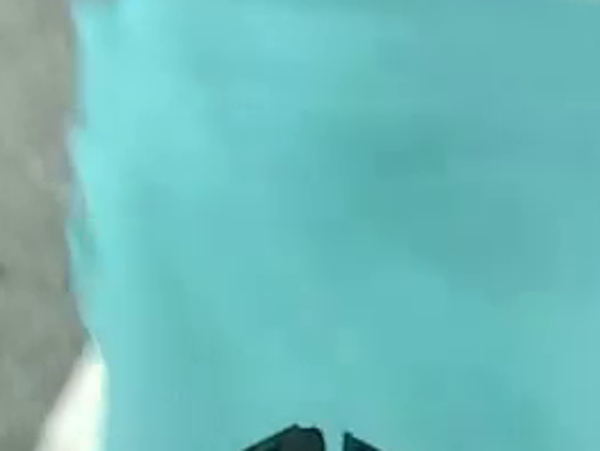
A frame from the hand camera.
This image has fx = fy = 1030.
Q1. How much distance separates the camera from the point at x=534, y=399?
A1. 0.197 metres

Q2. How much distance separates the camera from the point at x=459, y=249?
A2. 0.195 metres

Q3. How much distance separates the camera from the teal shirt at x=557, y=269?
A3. 0.194 metres

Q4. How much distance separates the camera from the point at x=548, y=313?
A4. 0.195 metres

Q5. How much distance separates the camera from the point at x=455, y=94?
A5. 0.190 metres

